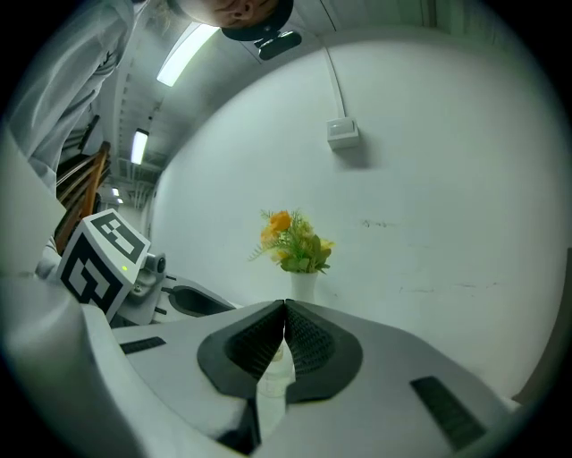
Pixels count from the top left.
Where along the depth axis is the vase, counting from the camera? In centimeters, please. Roughly is fine. Answer in a sentence. It may not be in the frame, in which case answer 'can't see it'.
Answer:
I'd estimate 23 centimetres.
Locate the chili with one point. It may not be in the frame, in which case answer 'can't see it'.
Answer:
can't see it
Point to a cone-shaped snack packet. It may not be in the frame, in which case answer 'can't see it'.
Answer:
can't see it
